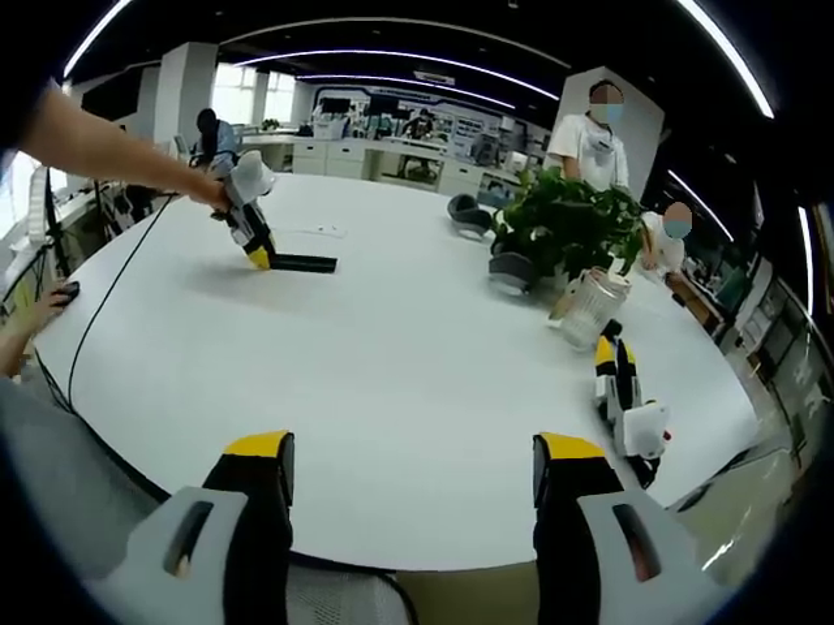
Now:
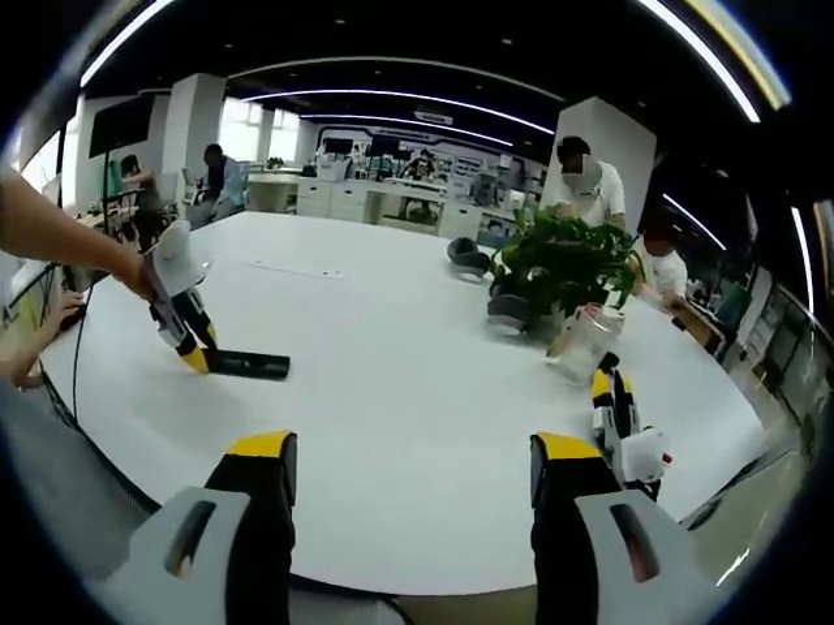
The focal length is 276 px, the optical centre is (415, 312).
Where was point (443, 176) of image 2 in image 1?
[443, 136]
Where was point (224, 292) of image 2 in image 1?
[216, 253]
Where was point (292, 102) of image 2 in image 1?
[287, 64]
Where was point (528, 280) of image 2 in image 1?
[531, 240]
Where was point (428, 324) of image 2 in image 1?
[427, 281]
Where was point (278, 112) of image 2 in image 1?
[273, 75]
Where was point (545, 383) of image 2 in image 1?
[547, 347]
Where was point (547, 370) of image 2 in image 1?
[550, 333]
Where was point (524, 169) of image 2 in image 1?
[526, 133]
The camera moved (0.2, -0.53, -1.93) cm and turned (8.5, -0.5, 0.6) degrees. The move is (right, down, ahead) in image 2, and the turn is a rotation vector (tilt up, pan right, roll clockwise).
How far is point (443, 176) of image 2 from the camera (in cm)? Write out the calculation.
Match in image 1: (443, 136)
Lens distortion: too large to triangulate
Estimated depth ≈ 474.7 cm
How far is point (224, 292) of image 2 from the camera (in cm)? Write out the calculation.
Match in image 1: (216, 253)
Lens distortion: too large to triangulate
Estimated depth ≈ 48.9 cm
